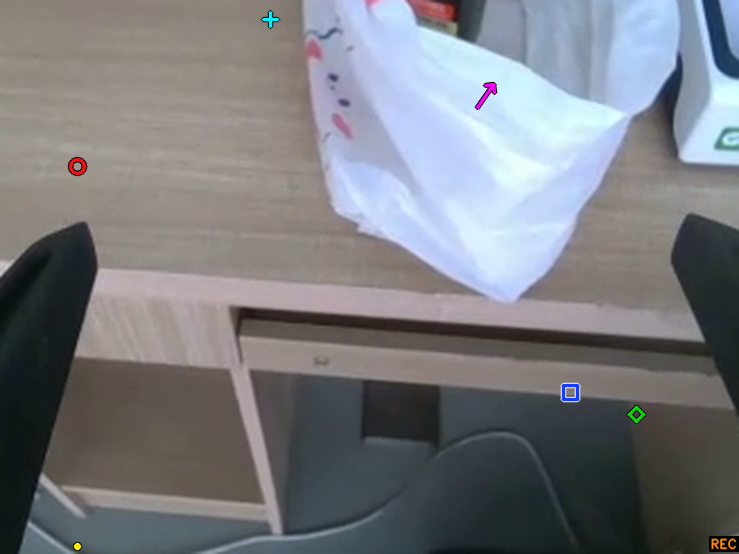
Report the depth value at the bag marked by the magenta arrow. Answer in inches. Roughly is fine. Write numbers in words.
Eleven inches.
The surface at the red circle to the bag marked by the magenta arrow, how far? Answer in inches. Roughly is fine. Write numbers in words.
Nine inches.
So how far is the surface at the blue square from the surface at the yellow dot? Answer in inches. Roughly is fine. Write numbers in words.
Twenty-eight inches.
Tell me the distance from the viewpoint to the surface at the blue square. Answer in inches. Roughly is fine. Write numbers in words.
Nineteen inches.
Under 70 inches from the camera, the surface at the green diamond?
Yes.
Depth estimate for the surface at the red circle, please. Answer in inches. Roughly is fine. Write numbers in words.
Sixteen inches.
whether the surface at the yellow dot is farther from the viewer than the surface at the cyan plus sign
Yes.
